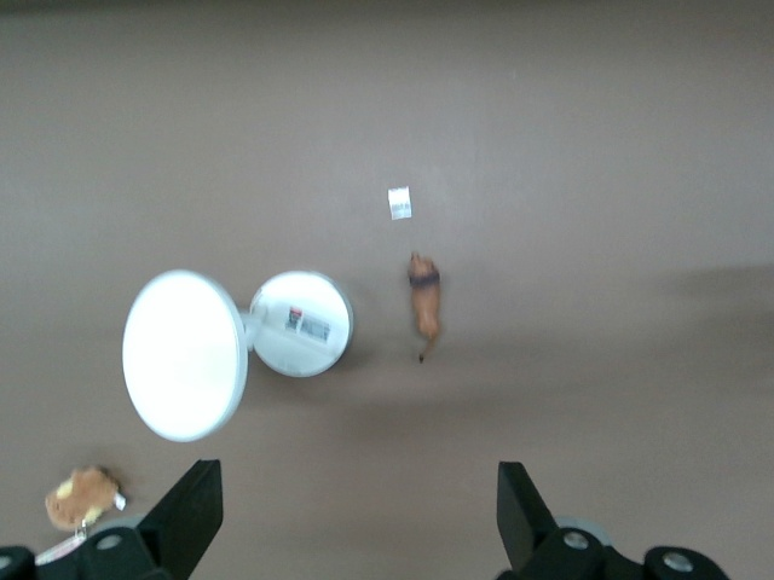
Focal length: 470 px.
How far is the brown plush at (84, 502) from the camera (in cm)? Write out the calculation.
Physical span ≈ 6.3 cm
Endpoints: (70, 477), (95, 521)
Apparent span = √((95 − 70)² + (521 − 477)²) = 51 px
Depth = focal length × physical span / apparent span = 470 × 6.3 / 51 = 58.1 cm
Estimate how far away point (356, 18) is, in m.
0.533
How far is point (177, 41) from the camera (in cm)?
54.6
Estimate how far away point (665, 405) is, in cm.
55.2
